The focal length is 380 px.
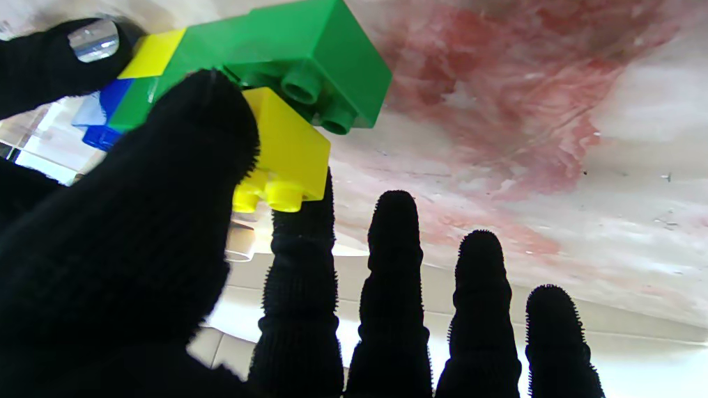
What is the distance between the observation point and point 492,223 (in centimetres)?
23.4

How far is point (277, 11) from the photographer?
0.107 meters

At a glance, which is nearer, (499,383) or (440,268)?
(499,383)

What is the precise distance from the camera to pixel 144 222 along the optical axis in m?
0.057

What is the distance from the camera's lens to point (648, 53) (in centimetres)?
8.6

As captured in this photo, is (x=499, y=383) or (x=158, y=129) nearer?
(x=158, y=129)

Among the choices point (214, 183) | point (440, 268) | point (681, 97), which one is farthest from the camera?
point (440, 268)

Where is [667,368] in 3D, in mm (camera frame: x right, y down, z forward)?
(277, 150, 317)

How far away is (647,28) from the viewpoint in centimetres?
8.0

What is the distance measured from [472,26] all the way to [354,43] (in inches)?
1.24

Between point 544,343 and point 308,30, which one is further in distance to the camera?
point 544,343

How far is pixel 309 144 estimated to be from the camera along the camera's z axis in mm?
112

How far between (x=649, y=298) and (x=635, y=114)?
257 millimetres

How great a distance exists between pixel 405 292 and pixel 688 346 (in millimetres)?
344

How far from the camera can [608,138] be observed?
122 mm

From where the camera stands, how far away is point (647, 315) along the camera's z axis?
33.5cm

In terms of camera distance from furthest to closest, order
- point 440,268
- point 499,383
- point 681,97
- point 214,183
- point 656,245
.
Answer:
point 440,268 > point 656,245 > point 499,383 > point 681,97 > point 214,183

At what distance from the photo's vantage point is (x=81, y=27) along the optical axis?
133 mm

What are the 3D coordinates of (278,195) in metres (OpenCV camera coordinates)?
(-0.021, -0.001, 0.107)

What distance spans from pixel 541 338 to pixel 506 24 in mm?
104

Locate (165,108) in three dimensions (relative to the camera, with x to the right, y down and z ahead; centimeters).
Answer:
(-3.4, -1.7, 7.1)

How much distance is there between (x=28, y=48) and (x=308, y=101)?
0.102 metres

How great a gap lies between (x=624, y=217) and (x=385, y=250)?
117 millimetres
